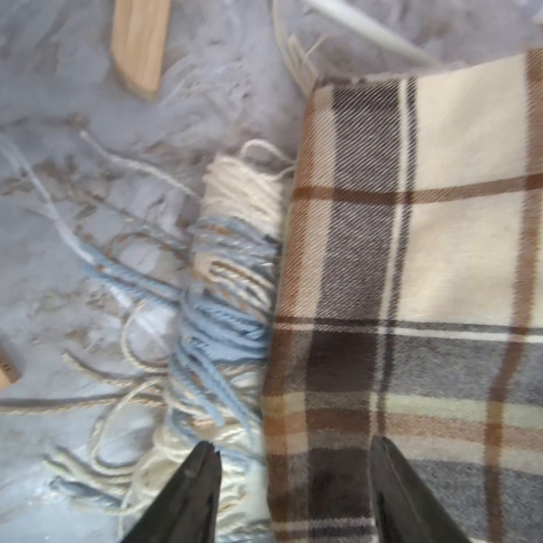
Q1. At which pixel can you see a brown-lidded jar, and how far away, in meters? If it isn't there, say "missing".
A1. missing

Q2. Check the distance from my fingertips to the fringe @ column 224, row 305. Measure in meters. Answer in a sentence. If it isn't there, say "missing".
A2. The distance from the fingertips to the fringe @ column 224, row 305 is 0.117m.

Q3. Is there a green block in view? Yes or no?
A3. no

